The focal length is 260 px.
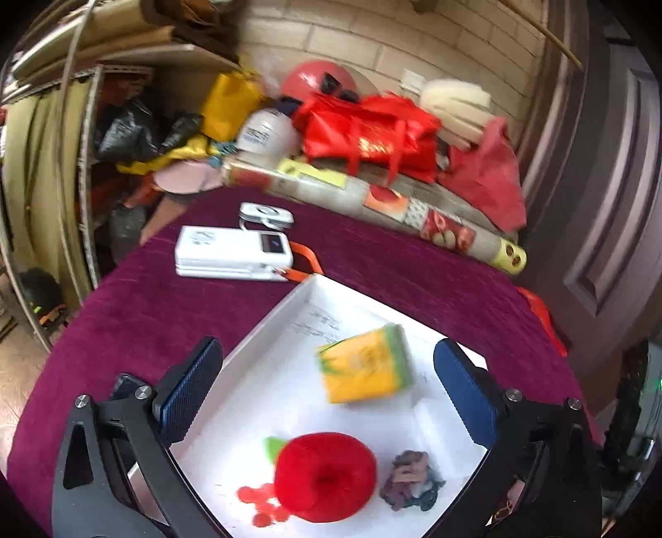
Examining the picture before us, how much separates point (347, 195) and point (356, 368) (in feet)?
1.481

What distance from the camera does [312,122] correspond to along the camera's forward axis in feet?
1.931

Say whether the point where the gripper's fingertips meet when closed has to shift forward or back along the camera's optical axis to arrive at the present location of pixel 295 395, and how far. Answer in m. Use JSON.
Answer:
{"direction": "forward", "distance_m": 0.078}

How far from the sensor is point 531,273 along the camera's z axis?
744mm

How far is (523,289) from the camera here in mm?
776

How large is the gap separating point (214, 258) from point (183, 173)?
1.813 ft

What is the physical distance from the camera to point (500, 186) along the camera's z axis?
61.1 cm

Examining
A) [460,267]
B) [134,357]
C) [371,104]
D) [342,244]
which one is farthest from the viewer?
[371,104]

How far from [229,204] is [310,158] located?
10.62 inches

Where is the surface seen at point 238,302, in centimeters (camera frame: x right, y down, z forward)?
(-10.2, 3.6, 28.1)

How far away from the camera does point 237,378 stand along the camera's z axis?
0.630 ft

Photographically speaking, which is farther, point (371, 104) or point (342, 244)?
point (371, 104)

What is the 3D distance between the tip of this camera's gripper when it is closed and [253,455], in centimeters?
11.9

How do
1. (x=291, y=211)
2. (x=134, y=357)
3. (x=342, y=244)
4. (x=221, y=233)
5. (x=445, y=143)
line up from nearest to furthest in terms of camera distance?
1. (x=134, y=357)
2. (x=221, y=233)
3. (x=342, y=244)
4. (x=291, y=211)
5. (x=445, y=143)

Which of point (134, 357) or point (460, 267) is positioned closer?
point (134, 357)

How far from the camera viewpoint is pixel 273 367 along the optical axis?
22.5 cm

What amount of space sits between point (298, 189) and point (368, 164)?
0.207 meters

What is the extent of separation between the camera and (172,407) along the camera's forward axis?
0.062 metres

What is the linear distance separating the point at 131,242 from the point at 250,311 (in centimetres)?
75.1

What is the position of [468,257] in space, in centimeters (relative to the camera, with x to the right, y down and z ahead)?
(39.2, -3.9, 63.4)

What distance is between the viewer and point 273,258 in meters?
0.315

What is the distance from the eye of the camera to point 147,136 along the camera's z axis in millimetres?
556

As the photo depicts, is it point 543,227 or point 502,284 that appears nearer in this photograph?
point 502,284

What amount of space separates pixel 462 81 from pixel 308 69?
64.6 centimetres

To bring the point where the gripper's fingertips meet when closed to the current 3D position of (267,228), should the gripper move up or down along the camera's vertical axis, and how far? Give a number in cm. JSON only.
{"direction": "up", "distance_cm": 10.9}

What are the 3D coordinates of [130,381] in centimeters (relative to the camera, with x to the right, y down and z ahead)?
(-16.8, 9.4, 15.3)

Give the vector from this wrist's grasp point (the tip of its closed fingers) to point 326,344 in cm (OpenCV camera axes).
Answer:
(-0.2, 4.5, 13.9)
